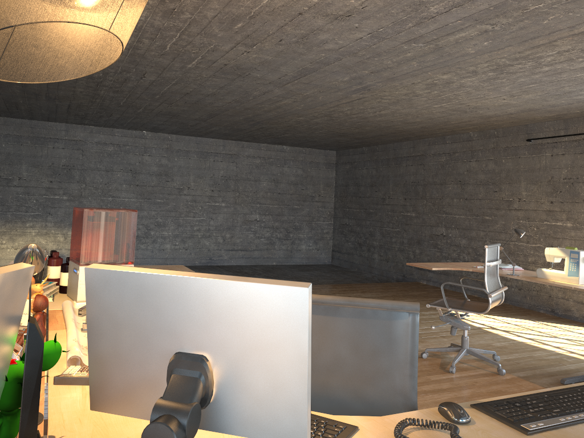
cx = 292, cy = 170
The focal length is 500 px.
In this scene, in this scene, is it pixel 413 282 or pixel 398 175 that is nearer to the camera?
pixel 413 282

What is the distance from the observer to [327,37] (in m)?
3.76

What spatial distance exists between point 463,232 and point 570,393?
669 cm

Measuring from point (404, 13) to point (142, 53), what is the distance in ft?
7.73

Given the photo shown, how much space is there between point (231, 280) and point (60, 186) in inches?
360

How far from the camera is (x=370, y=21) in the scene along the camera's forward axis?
340cm

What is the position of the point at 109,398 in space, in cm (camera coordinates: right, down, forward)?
(-38, 47, 104)

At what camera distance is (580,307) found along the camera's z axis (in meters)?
6.11

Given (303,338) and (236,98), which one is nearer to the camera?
(303,338)

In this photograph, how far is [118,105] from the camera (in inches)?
279

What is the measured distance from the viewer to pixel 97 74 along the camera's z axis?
5.30 meters

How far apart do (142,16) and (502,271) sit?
12.4 ft

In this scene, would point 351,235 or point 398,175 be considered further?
point 351,235

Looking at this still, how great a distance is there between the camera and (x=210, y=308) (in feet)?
3.16

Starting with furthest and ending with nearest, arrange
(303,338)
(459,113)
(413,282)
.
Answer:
(413,282), (459,113), (303,338)

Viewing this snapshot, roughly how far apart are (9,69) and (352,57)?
3090 mm

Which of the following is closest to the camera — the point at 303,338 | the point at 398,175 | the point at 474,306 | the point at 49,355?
the point at 303,338

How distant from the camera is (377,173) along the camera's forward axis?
10.1 metres

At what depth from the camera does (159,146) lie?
9909 mm

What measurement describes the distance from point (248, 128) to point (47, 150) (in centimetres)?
370

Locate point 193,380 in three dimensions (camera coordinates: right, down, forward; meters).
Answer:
(-0.19, 0.40, 0.96)

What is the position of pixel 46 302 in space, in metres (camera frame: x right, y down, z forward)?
(-0.85, 0.46, 1.74)

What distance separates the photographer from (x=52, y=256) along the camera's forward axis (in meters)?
2.94
